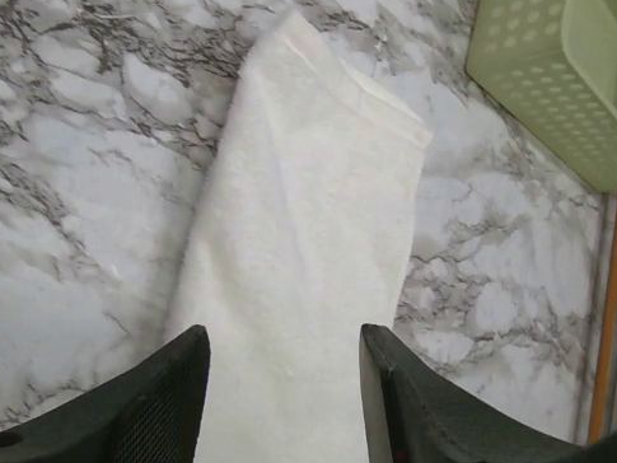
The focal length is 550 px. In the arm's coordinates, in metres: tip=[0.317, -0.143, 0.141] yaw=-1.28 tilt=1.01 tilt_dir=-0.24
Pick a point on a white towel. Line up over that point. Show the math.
White towel: pixel (303, 229)
Going straight down, the gripper lands at: (104, 294)
Error right in the picture ≈ 0.117 m
Error up in the picture ≈ 0.030 m
Picture right, in the arm's axes = (cos(yaw), sin(yaw)) = (cos(-1.28), sin(-1.28)) = (0.287, -0.958)
Picture up, in the arm's axes = (-sin(yaw), cos(yaw)) = (0.958, 0.287)
Move = error right × picture right + error up × picture up = 0.117 × (0.287, -0.958) + 0.030 × (0.958, 0.287) = (0.062, -0.103) m
Goal = tip + move = (0.317, -0.143) + (0.062, -0.103) = (0.379, -0.246) m
Distance to move = √(0.062² + (-0.103)²) = 0.120 m
Lined up already (within 0.02 m)? 0.120 ≥ 0.02, so no
